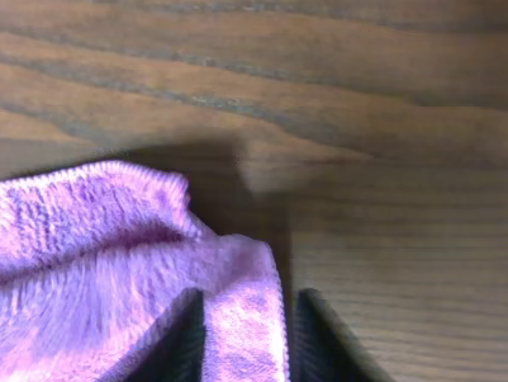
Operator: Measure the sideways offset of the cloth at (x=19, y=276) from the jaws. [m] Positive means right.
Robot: -0.084
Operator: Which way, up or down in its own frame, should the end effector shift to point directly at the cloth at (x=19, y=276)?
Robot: down
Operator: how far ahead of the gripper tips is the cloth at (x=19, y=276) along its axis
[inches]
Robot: 1.9
